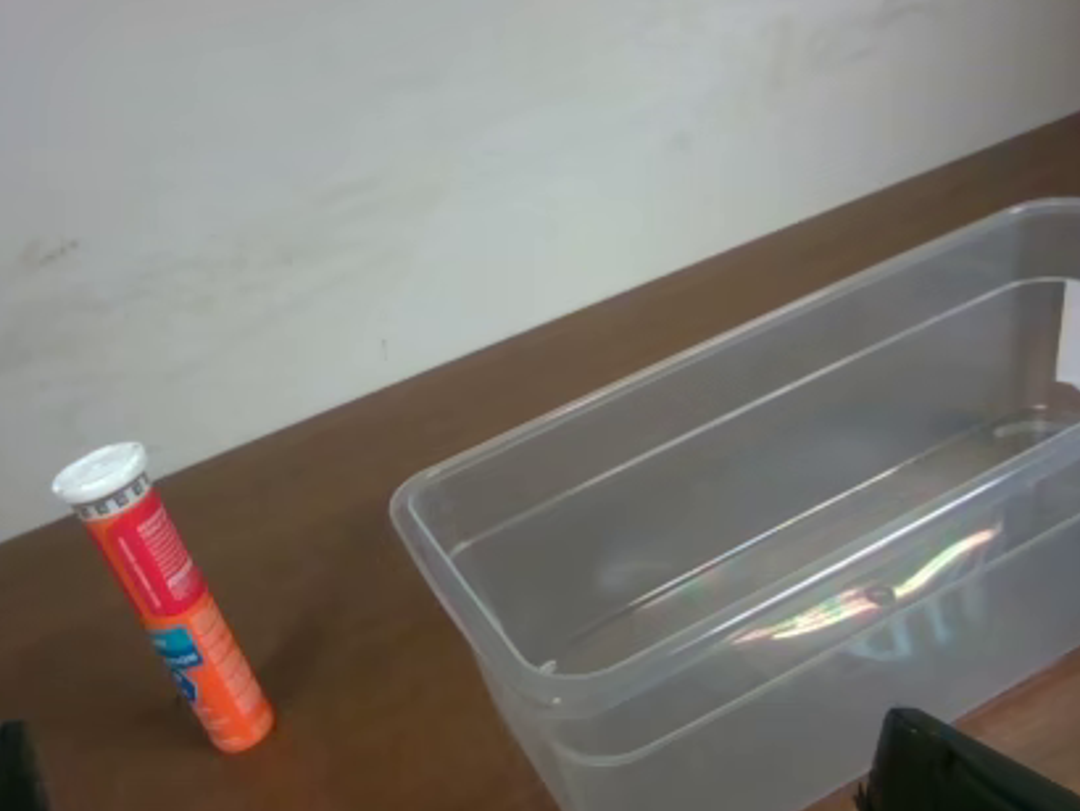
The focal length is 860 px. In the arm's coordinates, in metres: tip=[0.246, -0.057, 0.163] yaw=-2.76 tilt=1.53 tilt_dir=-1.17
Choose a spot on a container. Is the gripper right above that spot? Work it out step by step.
Container: pixel (791, 543)
Spot straight below the gripper: below the picture
Offset right in the picture ≈ 0.101 m
Offset up in the picture ≈ 0.240 m
Picture right, in the arm's axes = (cos(yaw), sin(yaw)) = (cos(-2.76), sin(-2.76)) = (-0.928, -0.372)
Picture up, in the arm's axes = (-sin(yaw), cos(yaw)) = (0.372, -0.928)
Move = offset right × picture right + offset up × picture up = 0.101 × (-0.928, -0.372) + 0.240 × (0.372, -0.928) = (-0.004, -0.260) m
Goal = tip + move = (0.246, -0.057) + (-0.004, -0.260) = (0.242, -0.317) m
Distance to move = √((-0.004)² + (-0.260)²) = 0.260 m
Lined up (within 0.02 m)? 0.260 ≥ 0.02, so no
